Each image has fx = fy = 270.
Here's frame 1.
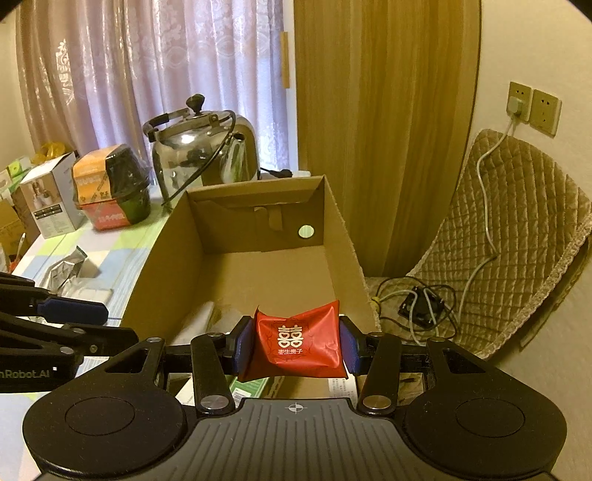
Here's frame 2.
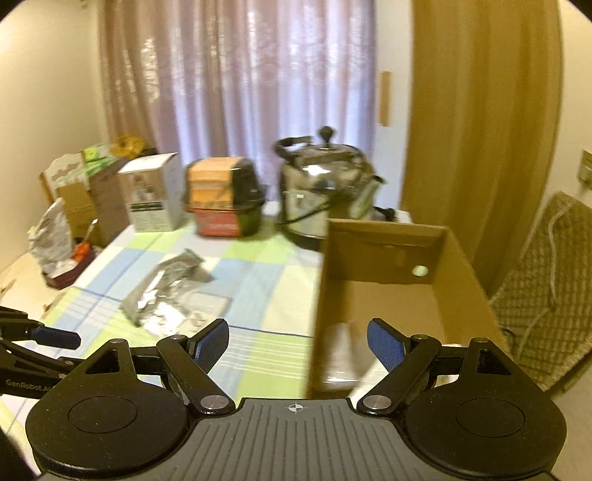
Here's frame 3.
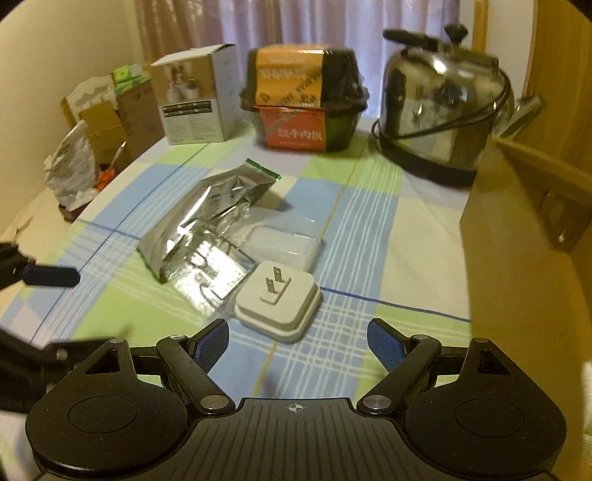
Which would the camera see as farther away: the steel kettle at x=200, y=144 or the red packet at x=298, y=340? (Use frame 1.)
steel kettle
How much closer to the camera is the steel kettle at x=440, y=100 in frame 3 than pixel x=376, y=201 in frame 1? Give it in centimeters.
49.2
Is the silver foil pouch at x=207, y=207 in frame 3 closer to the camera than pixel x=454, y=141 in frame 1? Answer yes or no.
yes
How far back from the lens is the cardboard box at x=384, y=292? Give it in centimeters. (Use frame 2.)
49.1
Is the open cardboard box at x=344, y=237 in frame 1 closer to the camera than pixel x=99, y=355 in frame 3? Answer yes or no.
no
